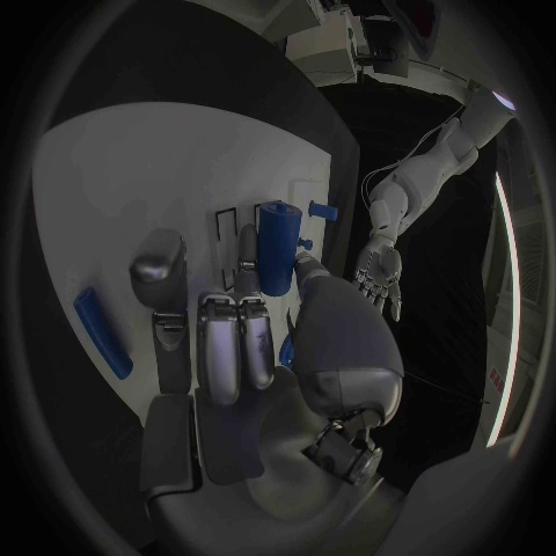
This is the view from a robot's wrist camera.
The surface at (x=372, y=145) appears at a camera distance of 83.2cm.
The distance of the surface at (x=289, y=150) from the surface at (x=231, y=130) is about 9.0cm.
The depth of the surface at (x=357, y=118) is 80.8cm.
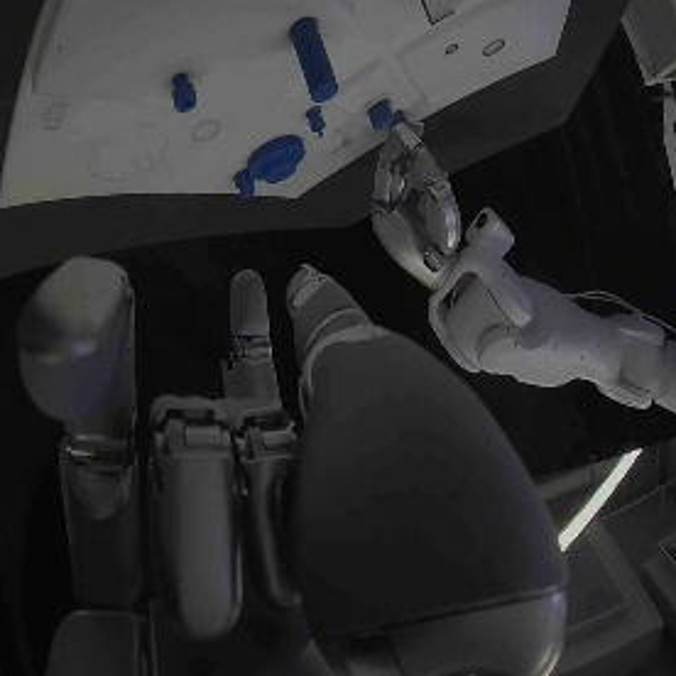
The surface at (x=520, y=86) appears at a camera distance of 36.1cm.
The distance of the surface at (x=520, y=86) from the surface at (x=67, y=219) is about 53.1cm.
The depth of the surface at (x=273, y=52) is 16.9cm.
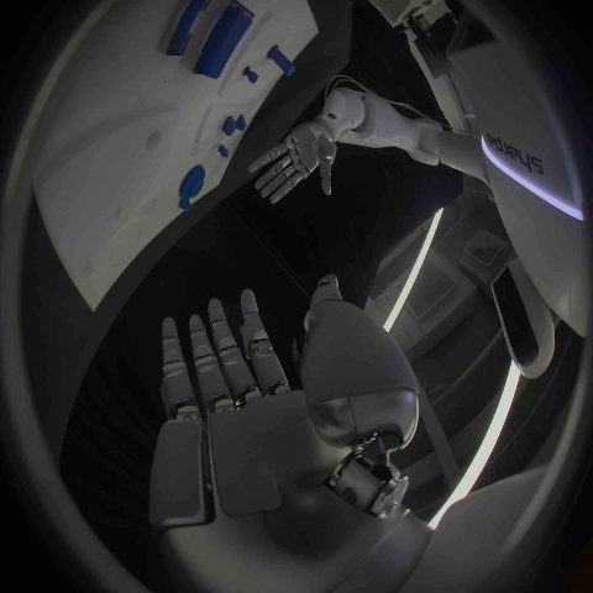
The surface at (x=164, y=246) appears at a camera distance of 34.0cm.
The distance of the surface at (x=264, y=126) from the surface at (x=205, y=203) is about 25.1cm.
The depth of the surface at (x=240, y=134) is 29.3cm.
